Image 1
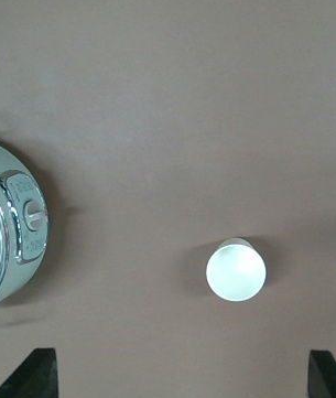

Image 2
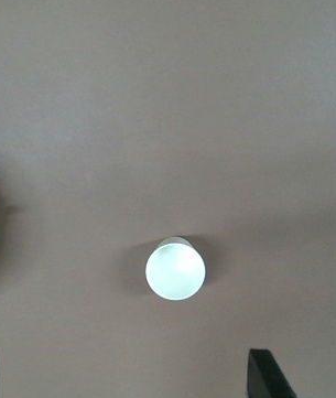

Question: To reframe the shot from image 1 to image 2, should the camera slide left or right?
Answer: Right.

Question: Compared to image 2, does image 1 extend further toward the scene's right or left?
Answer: Left.

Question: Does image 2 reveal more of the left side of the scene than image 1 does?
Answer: No.

